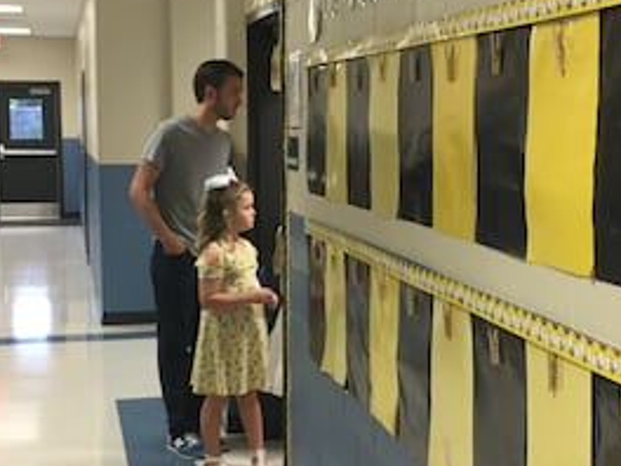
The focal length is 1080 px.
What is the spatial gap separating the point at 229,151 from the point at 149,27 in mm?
3405

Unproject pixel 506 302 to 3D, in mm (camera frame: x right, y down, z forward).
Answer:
(360, 127, 1967)

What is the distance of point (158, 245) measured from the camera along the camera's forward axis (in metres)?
4.36

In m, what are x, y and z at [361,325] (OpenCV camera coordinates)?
(0.14, 0.25, 2.95)

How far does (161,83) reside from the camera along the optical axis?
24.8 ft

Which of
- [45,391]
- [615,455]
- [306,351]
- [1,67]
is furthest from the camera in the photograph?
[1,67]

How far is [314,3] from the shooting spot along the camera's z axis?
3463mm

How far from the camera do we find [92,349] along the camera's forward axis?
261 inches

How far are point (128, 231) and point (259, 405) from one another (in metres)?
3.31

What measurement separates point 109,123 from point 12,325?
1.52m

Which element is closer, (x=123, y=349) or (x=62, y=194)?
(x=123, y=349)

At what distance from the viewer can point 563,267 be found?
174 centimetres

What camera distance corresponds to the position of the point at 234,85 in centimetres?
415

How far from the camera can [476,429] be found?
2.13m

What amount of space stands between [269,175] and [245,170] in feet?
0.35

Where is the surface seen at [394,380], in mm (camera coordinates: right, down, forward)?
(206, 361, 2651)

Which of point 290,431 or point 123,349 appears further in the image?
point 123,349

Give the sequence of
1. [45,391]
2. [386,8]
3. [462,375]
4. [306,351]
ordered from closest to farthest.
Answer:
[462,375] < [386,8] < [306,351] < [45,391]

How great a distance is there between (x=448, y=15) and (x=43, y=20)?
11116 mm

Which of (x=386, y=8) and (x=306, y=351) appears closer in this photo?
(x=386, y=8)

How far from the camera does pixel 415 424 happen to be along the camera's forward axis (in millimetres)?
2499

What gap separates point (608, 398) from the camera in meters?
1.61

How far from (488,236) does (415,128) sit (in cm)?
48
